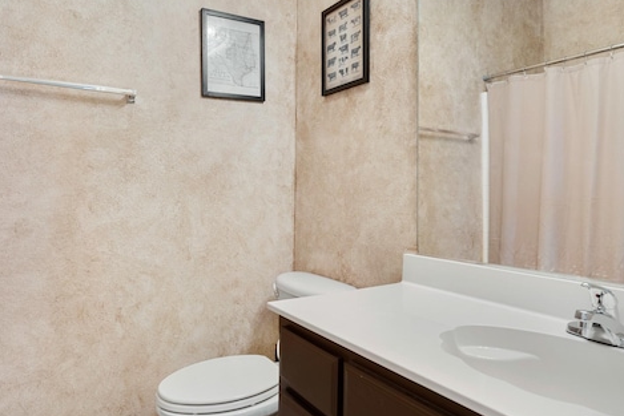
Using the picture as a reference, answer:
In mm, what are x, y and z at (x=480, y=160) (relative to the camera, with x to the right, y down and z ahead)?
(489, -139, 1133)

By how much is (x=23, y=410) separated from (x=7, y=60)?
1.29 meters

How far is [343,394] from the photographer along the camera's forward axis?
815 mm

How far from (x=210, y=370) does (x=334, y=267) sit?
635 millimetres

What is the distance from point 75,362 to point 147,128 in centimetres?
98

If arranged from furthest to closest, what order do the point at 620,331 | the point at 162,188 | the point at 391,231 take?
the point at 162,188 > the point at 391,231 > the point at 620,331

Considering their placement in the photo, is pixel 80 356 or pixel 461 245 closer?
pixel 461 245

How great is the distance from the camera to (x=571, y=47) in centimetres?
92

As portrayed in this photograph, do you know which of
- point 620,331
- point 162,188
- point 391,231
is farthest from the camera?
point 162,188

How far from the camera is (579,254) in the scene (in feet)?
2.97

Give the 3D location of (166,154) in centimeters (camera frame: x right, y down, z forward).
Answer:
(-62, -23, 168)

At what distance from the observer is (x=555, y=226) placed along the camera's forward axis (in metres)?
0.95

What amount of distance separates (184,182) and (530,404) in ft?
4.95

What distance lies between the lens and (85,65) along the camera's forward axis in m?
1.53

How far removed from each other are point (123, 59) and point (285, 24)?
79 cm

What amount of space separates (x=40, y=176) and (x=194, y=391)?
977 millimetres

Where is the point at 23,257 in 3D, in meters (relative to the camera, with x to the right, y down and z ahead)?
(-1.07, 0.18, 1.45)

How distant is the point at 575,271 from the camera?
909 mm

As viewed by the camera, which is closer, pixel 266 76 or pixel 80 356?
pixel 80 356

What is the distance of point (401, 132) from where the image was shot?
1.37m

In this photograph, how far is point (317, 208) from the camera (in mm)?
1812

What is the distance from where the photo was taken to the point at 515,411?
523 mm

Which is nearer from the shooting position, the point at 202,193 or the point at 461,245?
the point at 461,245
